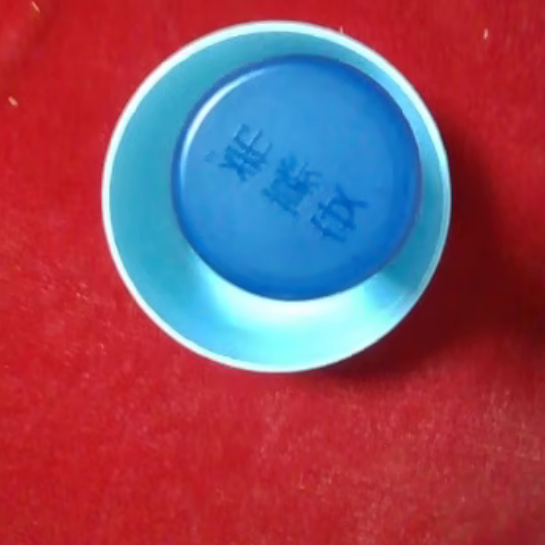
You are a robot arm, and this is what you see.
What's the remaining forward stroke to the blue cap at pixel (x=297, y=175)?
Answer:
Approx. 8.0 cm
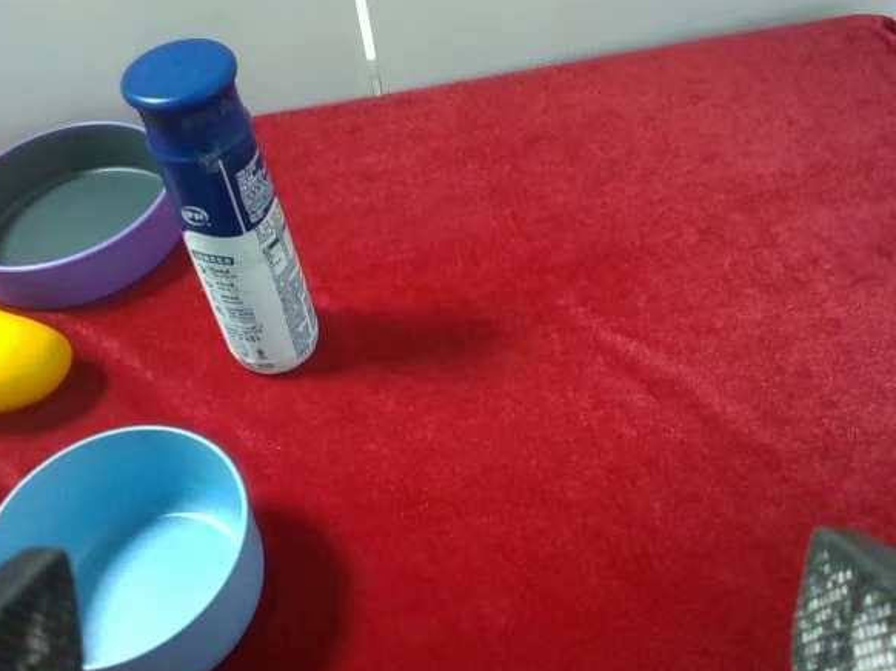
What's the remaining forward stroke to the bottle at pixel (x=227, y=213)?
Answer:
Approx. 31.7 cm
